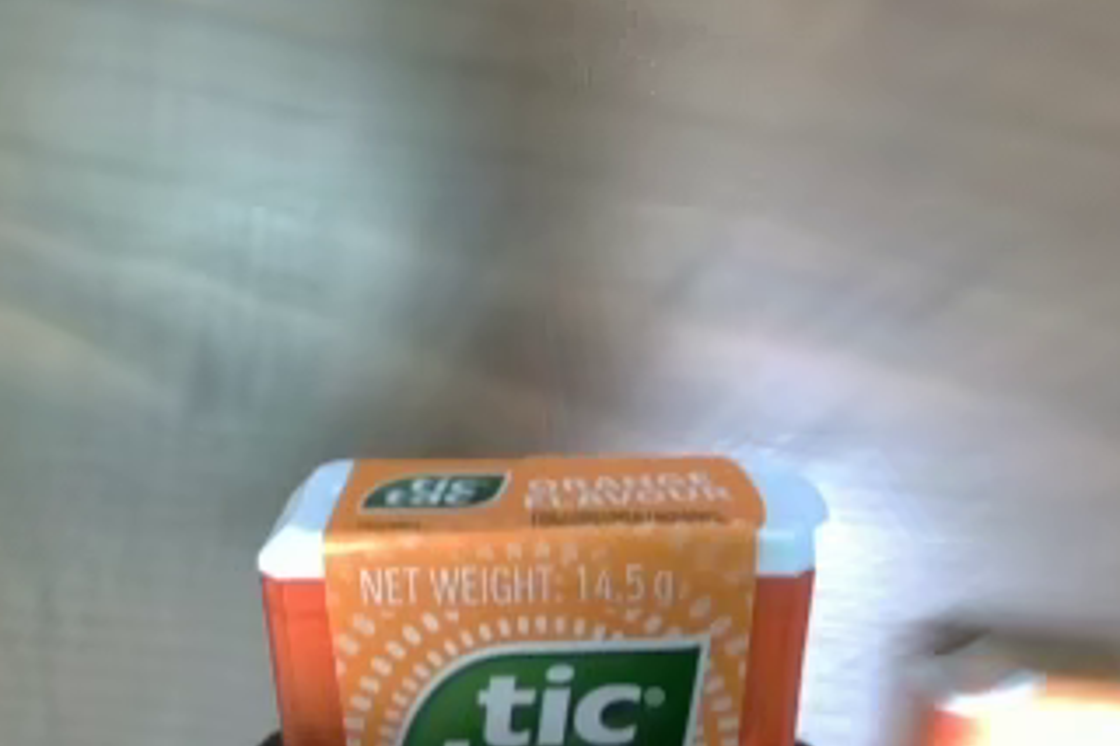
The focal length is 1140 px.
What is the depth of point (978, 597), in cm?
16.4
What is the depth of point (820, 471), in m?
0.160
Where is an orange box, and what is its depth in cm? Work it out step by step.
Position in the image: (537, 611)
Endpoints: (285, 738), (792, 738)
Size in the image = 792 - 285 = 507 px
True size ~ 3.4 cm
Depth = focal length * true size / size in the image = 1140 * 3.4 / 507 = 7.6 cm
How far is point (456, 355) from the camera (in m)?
0.155
